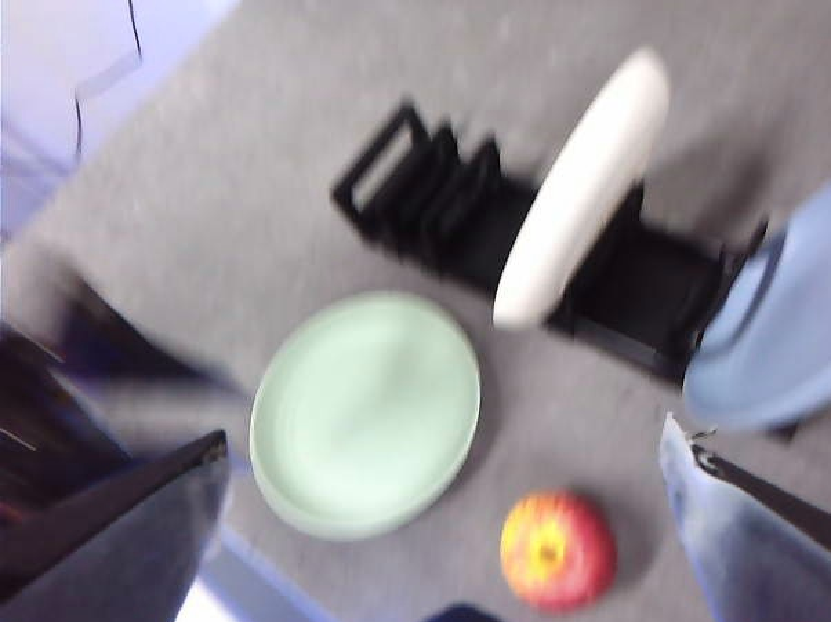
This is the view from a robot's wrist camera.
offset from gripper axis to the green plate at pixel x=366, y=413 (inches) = left 3, then down 7
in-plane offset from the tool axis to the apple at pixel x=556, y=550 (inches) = right 2, then down 7
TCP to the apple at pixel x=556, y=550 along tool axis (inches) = 7
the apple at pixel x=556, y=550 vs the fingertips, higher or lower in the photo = lower
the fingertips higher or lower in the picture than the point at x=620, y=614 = higher
